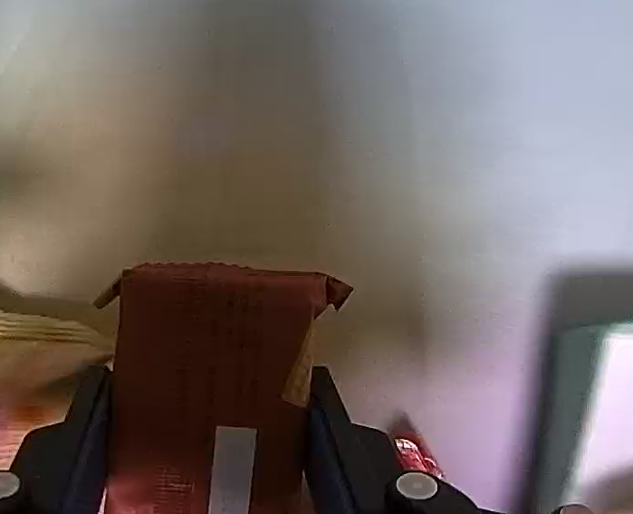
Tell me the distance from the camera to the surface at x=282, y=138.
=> That's 15.3 cm.
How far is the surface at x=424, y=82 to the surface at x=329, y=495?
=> That's roughly 11.9 cm.
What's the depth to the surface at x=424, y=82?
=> The surface at x=424, y=82 sits about 16.0 cm away.
